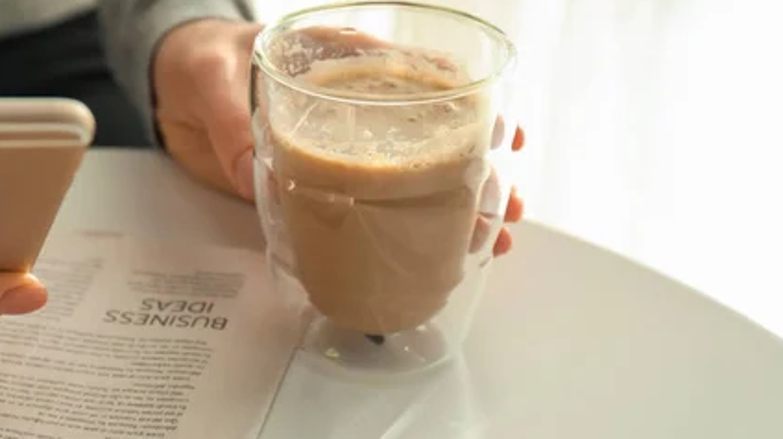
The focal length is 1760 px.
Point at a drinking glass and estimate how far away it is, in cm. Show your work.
Position in the image: (381, 174)
Opposite edges: (377, 0), (385, 369)
Apparent size = sqrt((385 - 377)^2 + (369 - 0)^2) = 369 px
Real size ≈ 11.4 cm
Depth = focal length * real size / apparent size = 1760 * 11.4 / 369 = 54.4 cm
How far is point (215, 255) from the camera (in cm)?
61.5
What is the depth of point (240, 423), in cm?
52.2
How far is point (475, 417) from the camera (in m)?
0.530
